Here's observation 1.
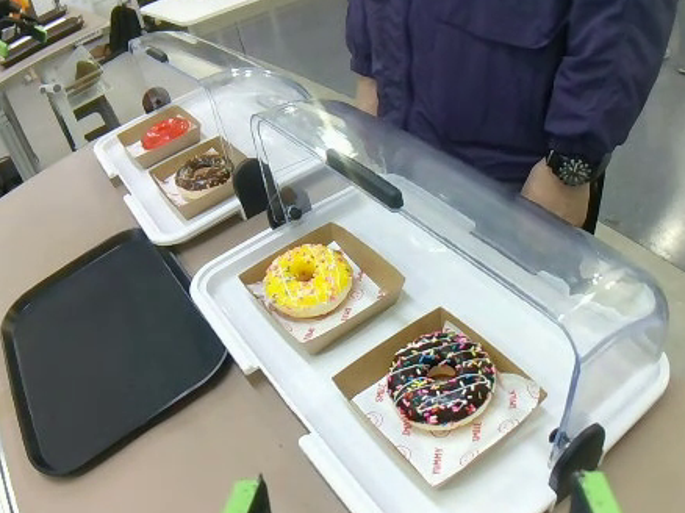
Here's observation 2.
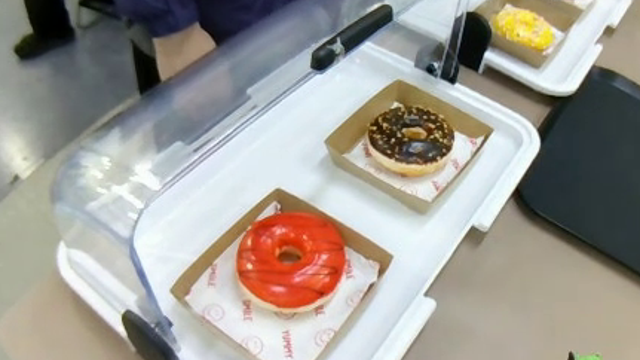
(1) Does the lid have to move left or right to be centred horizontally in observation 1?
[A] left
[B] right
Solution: [A]
